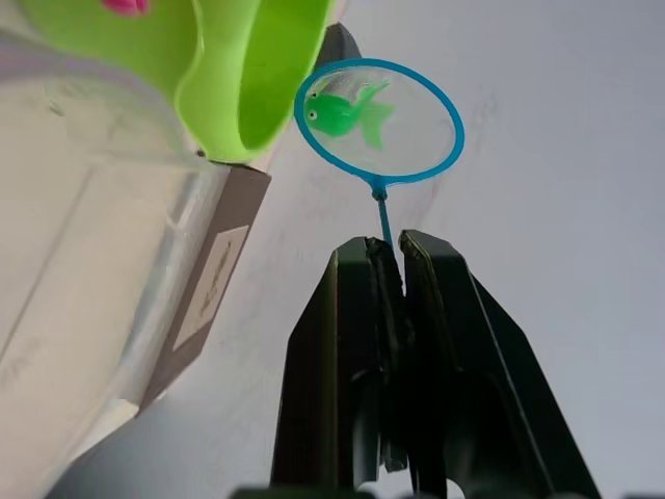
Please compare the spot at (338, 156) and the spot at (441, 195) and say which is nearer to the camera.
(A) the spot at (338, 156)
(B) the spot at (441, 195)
(A)
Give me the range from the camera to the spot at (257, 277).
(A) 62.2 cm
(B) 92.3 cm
(A)
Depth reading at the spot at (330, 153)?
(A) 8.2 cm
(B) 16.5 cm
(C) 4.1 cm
(B)
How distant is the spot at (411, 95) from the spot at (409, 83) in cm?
0.6 cm
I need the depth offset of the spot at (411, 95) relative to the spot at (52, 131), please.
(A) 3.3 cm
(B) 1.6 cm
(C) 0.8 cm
(A)
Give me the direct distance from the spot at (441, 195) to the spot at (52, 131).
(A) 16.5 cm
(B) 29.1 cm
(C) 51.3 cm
(C)
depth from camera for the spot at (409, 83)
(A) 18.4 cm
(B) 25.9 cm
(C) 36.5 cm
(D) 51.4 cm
(A)
